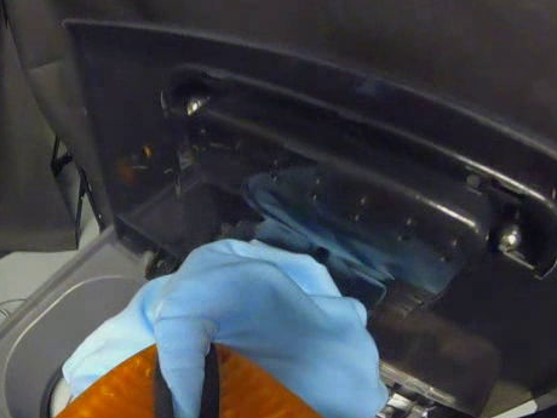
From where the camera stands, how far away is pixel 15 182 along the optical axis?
35.12 inches

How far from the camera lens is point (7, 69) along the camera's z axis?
0.684 meters

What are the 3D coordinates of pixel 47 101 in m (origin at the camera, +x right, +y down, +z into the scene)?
(-0.513, -0.283, 0.757)

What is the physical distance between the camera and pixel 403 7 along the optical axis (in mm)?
371

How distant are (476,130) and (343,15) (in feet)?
1.200

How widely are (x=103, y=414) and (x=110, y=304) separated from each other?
26.4cm

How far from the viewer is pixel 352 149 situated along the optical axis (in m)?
0.158

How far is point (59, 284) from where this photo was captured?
30.2 centimetres

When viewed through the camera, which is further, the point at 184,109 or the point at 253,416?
the point at 184,109

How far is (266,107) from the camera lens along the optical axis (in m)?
0.170

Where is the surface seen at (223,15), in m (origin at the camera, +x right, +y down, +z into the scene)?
(-0.063, -0.305, 0.483)

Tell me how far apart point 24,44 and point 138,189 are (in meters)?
0.677

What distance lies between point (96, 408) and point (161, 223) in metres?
0.212

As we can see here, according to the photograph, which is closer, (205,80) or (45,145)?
(205,80)

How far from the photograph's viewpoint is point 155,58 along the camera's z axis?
17.5 centimetres

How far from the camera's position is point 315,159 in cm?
16.4

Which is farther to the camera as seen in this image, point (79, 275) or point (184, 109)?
point (79, 275)

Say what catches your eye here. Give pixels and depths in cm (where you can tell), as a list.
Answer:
- washing machine lid (375, 162): 15.5 cm
- light blue cloth (254, 320)
